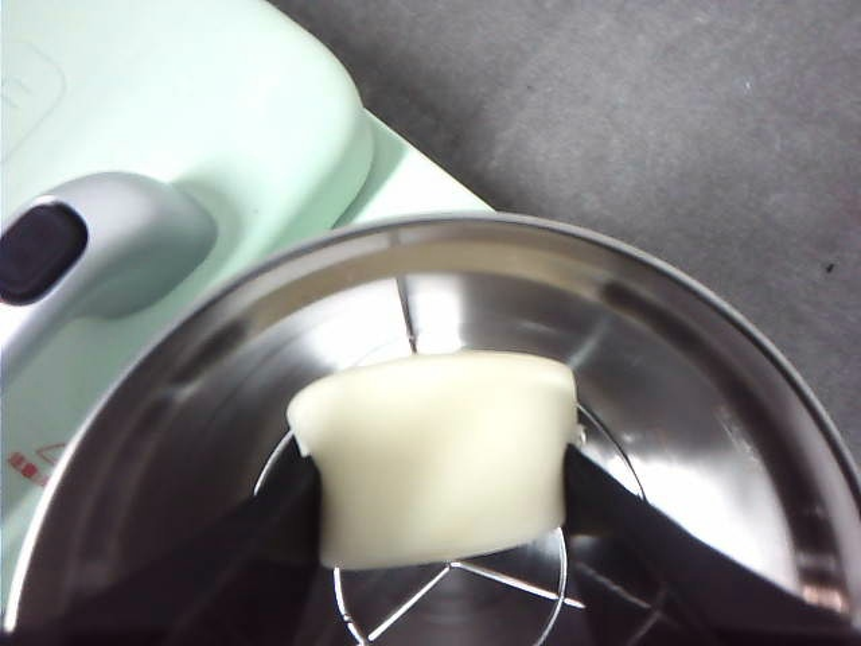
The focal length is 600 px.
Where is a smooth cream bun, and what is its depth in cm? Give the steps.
Pixel: (439, 450)
Edge pixels: (320, 470), (567, 443)
Size in pixels = sqrt((567 - 320)**2 + (470 - 443)**2) = 248 px
True size ~ 4.3 cm
Depth = focal length * true size / size in pixels = 600 * 4.3 / 248 = 10.4 cm
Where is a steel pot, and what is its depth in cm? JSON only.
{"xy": [700, 403], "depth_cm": 12.4}
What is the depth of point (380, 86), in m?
0.263
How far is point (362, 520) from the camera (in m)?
0.103
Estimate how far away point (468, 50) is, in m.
0.265
